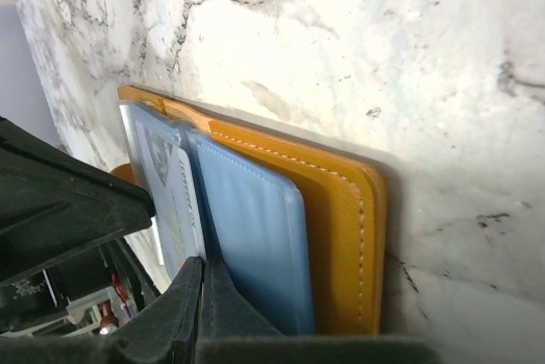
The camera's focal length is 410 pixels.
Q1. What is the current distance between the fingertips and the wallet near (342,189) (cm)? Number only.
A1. 8.2

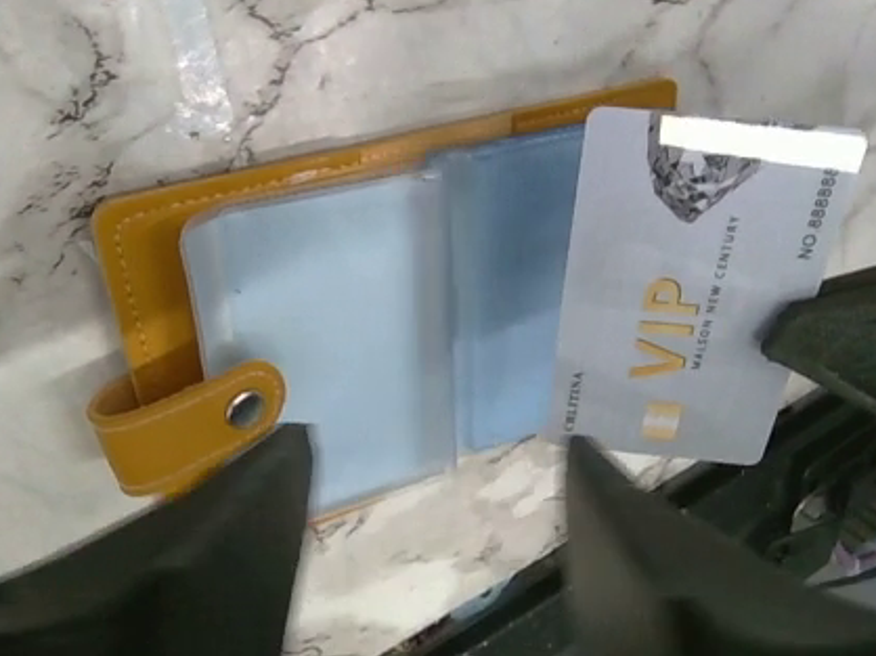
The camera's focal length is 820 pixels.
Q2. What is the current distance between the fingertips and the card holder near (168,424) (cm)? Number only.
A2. 6.0

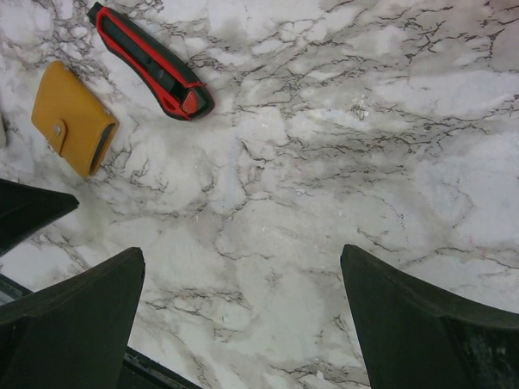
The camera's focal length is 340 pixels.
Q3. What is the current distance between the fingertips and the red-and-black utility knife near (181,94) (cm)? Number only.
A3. 17.6

